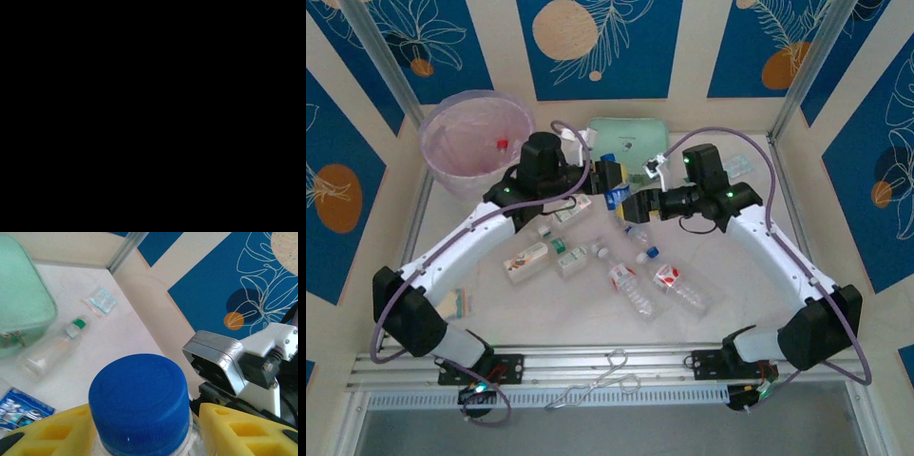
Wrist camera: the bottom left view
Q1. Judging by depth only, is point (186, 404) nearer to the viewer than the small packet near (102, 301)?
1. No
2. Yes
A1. 2

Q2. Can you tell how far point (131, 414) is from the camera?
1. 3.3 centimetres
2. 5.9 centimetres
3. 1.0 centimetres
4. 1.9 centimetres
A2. 2

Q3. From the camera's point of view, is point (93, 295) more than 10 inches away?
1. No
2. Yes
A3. 2

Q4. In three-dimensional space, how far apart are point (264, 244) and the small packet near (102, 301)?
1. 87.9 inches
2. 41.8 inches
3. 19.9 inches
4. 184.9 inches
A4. 3

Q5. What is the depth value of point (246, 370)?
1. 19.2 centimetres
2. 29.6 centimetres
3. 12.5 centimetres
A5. 3

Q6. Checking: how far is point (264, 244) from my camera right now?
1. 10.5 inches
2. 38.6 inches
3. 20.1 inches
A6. 3

